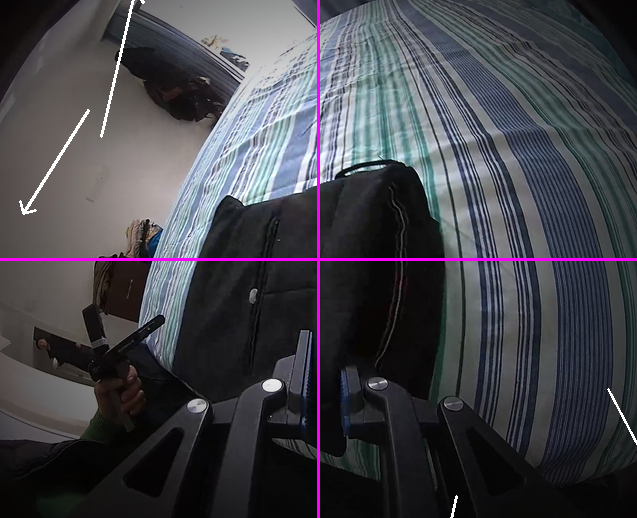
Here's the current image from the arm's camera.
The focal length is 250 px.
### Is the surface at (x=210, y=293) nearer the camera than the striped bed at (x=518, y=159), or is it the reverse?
The striped bed at (x=518, y=159).

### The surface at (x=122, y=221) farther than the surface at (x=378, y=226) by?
132.1 centimetres.

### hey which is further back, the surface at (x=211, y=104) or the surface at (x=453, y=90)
The surface at (x=211, y=104).

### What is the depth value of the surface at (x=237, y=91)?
104.4 centimetres.

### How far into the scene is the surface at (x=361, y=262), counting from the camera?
12.1 centimetres.

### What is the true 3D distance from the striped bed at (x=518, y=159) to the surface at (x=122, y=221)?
222.8 centimetres.

